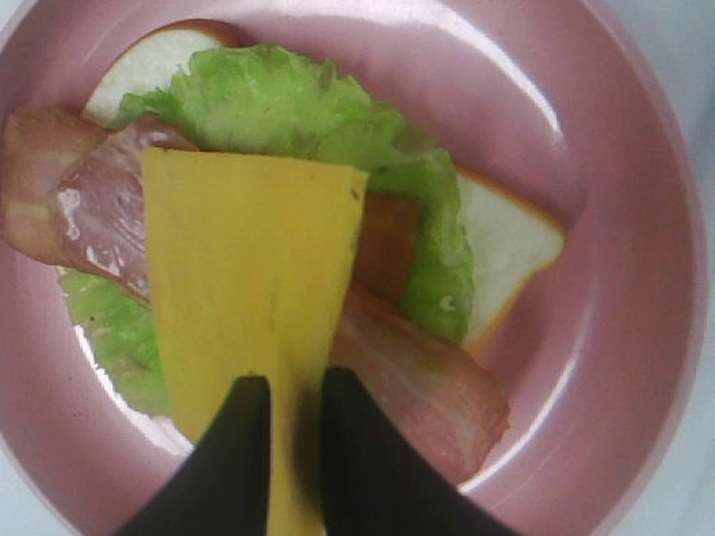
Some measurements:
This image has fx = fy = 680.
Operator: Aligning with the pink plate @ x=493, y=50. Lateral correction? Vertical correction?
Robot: Right 5.5 cm; up 5.7 cm
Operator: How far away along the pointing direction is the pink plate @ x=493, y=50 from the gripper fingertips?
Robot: 7.7 cm
